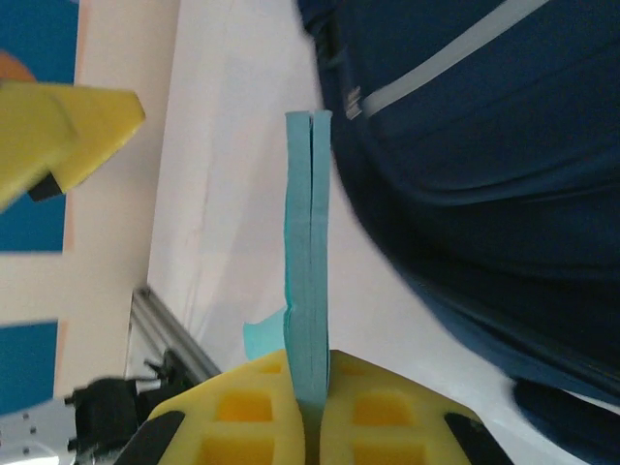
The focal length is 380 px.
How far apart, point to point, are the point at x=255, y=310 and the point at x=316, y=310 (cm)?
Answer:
approx 35.1 centimetres
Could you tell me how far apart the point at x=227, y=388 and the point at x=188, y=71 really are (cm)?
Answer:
I get 60.2 centimetres.
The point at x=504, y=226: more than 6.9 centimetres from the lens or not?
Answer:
yep
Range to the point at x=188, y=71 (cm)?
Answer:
The camera is 57.9 centimetres from the point at x=188, y=71.
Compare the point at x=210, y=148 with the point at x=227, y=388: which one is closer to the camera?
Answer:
The point at x=227, y=388, by the look of it.
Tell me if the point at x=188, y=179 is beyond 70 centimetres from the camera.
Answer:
nope
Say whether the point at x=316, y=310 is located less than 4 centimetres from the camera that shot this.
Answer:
nope
